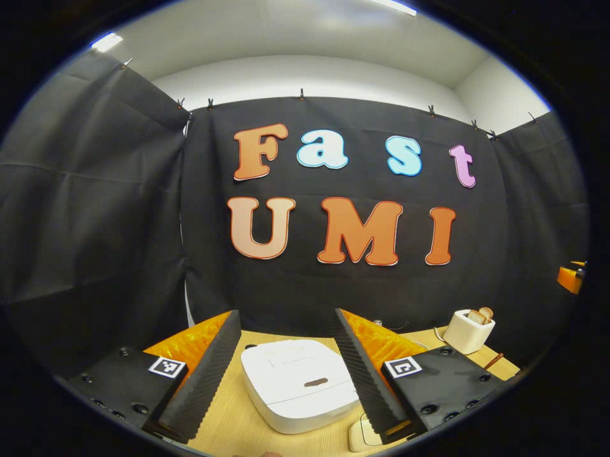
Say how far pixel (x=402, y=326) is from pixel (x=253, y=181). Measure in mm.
1068
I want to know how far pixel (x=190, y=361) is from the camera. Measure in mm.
67
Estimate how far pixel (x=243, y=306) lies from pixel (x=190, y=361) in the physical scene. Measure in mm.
941
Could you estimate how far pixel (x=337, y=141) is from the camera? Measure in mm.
860
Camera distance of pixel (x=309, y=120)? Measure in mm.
877
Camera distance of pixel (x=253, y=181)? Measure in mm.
885
